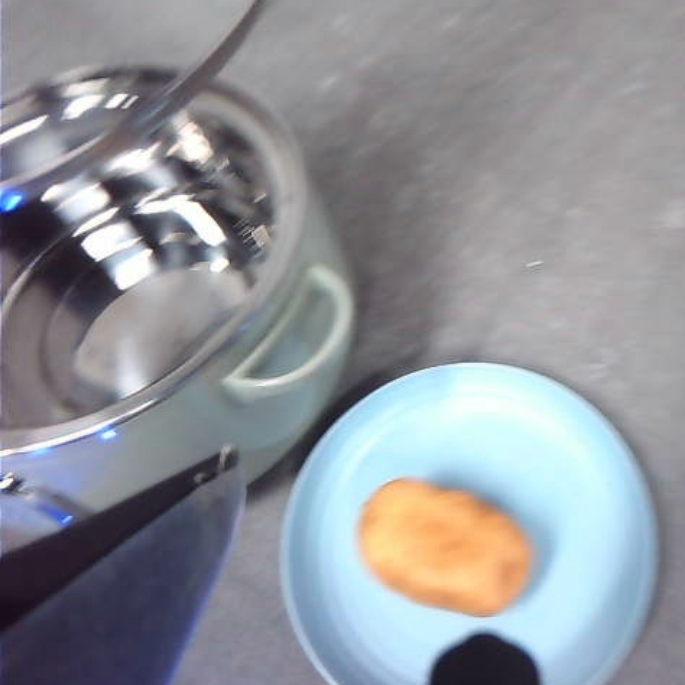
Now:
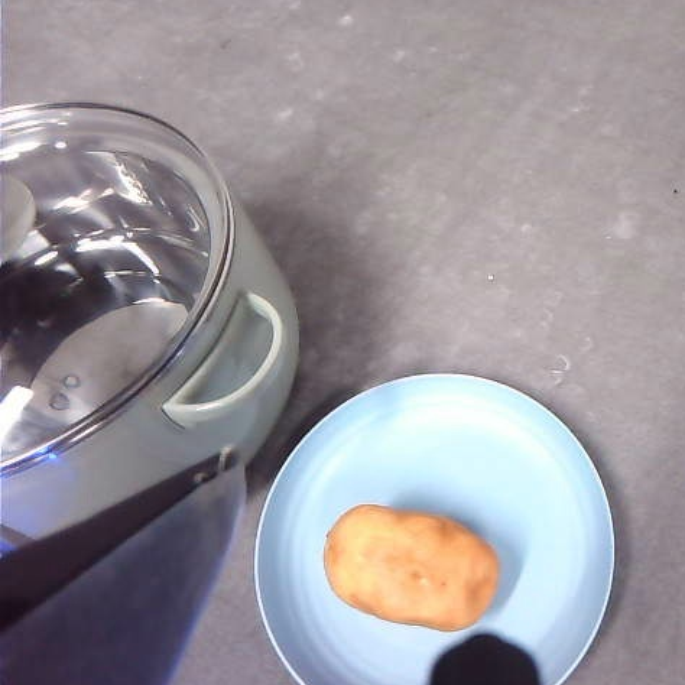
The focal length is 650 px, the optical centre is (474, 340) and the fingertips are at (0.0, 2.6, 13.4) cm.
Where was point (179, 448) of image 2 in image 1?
[233, 426]
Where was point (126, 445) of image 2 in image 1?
[183, 420]
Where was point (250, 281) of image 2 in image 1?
[315, 256]
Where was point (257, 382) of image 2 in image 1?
[322, 360]
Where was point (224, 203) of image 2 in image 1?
[295, 174]
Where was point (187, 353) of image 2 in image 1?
[250, 328]
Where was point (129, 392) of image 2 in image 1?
[191, 366]
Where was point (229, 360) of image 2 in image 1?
[288, 336]
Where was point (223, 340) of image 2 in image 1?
[285, 315]
